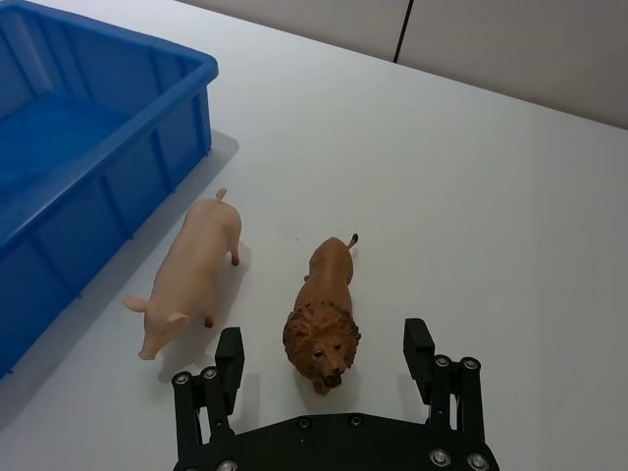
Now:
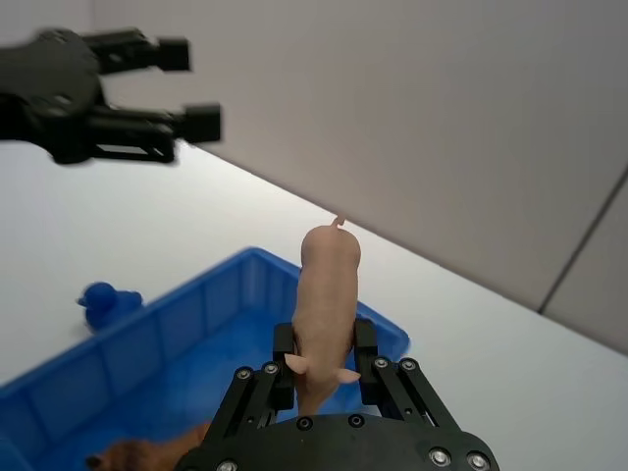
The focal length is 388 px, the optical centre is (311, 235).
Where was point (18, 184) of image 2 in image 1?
out of view
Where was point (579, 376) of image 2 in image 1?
[426, 106]
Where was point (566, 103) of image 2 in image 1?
out of view
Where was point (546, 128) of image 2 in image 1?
out of view
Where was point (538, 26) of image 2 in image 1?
out of view
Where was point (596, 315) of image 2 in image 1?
[444, 48]
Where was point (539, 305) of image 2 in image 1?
[393, 55]
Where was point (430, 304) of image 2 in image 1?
[276, 68]
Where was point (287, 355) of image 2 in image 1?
on the gripper
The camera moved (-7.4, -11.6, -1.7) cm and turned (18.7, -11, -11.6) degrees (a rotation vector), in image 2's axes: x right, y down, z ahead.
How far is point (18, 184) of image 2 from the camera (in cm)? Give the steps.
In image 1: out of view, so can't triangulate
Estimated depth ≈ 56.0 cm
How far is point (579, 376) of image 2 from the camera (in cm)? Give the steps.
In image 1: (426, 106)
Lens distortion: small
Without the rotation = (426, 106) rotated by (-18.7, 11, 11.6) degrees = (518, 266)
Shift in y = 266 − 376 = -110 px
Pixels from centre = 266 − 235 = 31 px
Depth = (focal length × move down − pixels from centre × move ahead) ÷ shift = (388 × (-11.6) − 31 × (-1.7)) ÷ (-110) = (-4500.8 − (-52.7)) ÷ (-110) = -4448.1 ÷ (-110) = 40.4 cm
